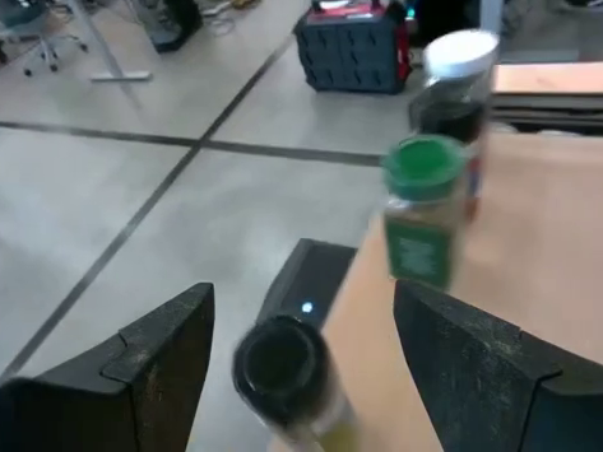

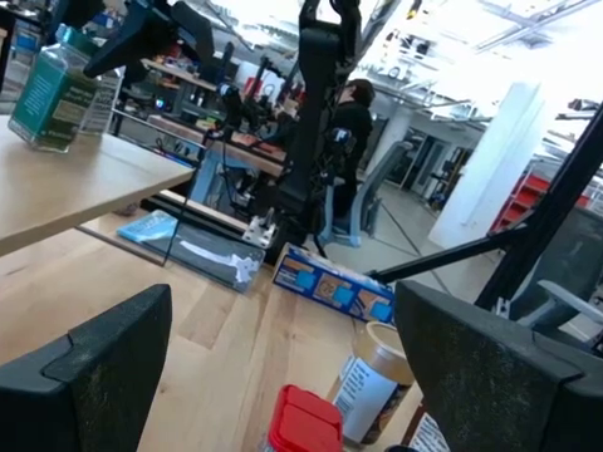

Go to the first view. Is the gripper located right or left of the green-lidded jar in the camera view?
left
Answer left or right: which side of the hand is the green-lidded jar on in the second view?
left
